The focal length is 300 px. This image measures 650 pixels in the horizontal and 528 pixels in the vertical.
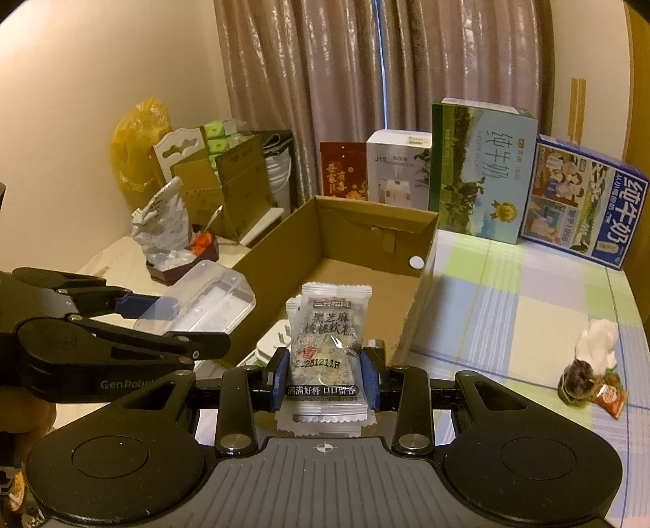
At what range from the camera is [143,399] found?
70 millimetres

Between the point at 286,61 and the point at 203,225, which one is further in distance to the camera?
the point at 286,61

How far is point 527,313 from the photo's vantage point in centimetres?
41.1

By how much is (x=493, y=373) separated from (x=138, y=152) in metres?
1.587

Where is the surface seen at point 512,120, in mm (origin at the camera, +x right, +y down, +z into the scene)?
(332, -283, 405)

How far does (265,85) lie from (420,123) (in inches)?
37.51

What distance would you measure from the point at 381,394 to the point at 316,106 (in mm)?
1682

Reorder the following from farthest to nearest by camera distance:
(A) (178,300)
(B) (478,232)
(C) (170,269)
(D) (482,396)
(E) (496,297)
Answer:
(C) (170,269)
(B) (478,232)
(E) (496,297)
(A) (178,300)
(D) (482,396)

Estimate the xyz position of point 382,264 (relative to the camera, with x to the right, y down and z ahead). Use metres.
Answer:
(0.100, -0.028, 0.520)

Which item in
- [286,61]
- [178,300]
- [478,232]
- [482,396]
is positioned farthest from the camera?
[286,61]

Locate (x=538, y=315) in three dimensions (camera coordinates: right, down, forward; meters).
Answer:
(0.350, 0.058, 0.405)

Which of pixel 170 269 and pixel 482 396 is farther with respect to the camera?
pixel 170 269

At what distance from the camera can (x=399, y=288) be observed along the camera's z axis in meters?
0.492

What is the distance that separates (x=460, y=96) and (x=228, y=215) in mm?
1194

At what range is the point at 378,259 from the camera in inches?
20.37

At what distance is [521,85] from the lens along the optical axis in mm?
948

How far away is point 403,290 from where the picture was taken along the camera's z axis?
0.488 metres

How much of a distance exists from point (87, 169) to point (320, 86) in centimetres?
129.9

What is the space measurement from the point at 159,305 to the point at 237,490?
194 millimetres

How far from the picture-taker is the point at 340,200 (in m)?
0.483

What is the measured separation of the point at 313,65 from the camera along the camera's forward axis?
130.8cm

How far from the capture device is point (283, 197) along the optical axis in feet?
5.615
